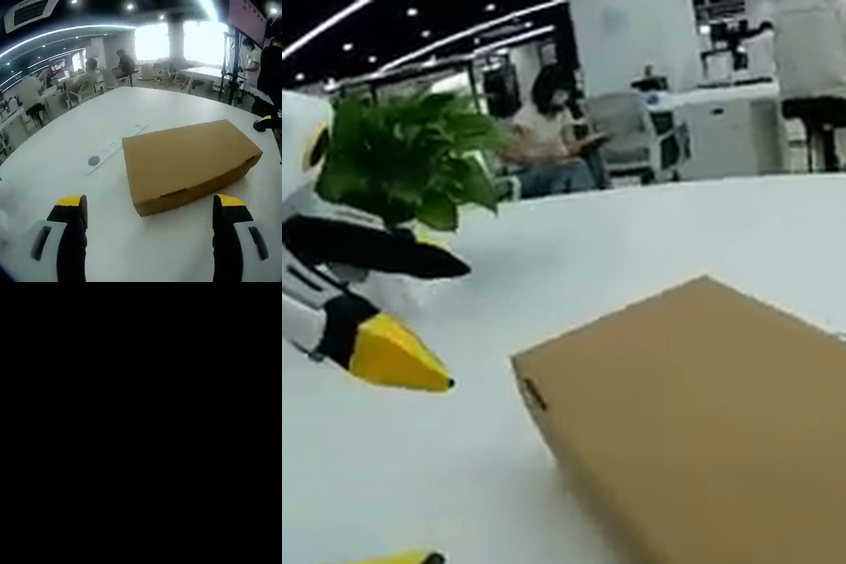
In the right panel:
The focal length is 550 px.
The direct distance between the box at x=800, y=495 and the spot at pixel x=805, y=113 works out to 256.2 cm.
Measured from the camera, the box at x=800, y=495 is 17.8 cm away.
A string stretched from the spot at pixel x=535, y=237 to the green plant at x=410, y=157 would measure 31.2 cm.
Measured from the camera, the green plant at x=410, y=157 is 70.0 cm away.
